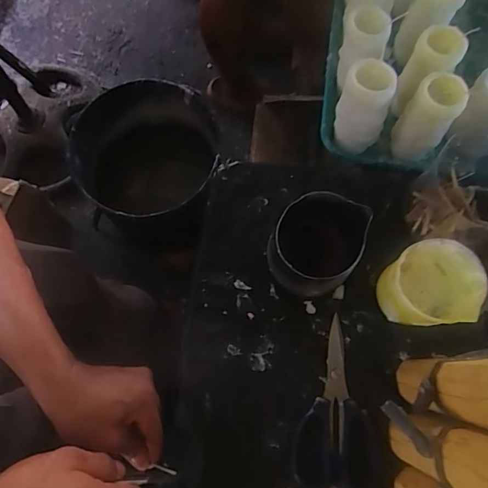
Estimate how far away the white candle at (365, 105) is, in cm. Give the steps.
Edges: (379, 59), (347, 152)
Actual size ≈ 11.3 cm
Size in the image = sqrt((379 - 347)^2 + (152 - 59)^2) = 98 px
Focal length ≈ 440 px
Depth = focal length * actual size / size in the image = 440 * 11.3 / 98 = 50.7 cm
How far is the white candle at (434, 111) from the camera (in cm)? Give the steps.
Edges: (456, 75), (402, 160)
Actual size ≈ 11.5 cm
Size in the image = sqrt((456 - 402)^2 + (160 - 75)^2) = 101 px
Depth = focal length * actual size / size in the image = 440 * 11.5 / 101 = 50.1 cm
